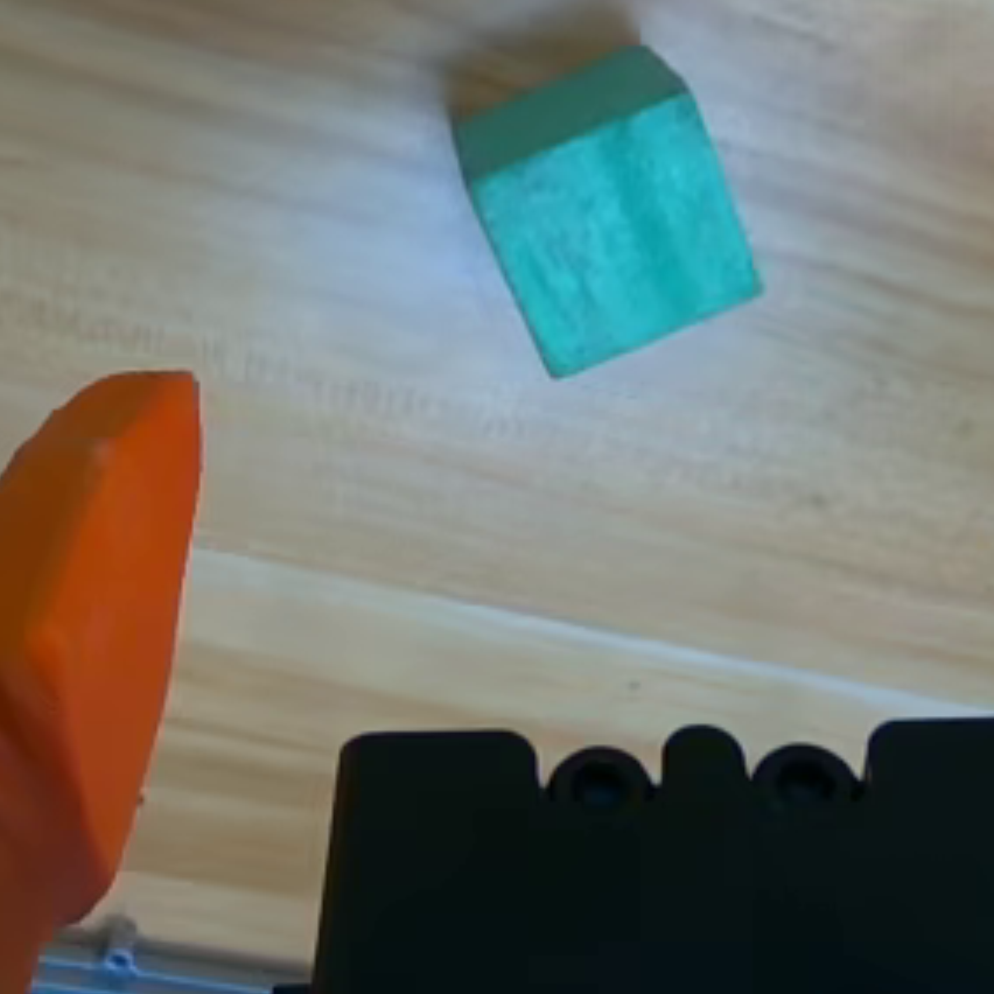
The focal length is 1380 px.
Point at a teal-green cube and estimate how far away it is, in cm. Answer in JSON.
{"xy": [593, 176], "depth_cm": 22.9}
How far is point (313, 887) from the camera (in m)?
0.33
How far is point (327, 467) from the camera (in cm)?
29.1
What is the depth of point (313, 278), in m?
0.27
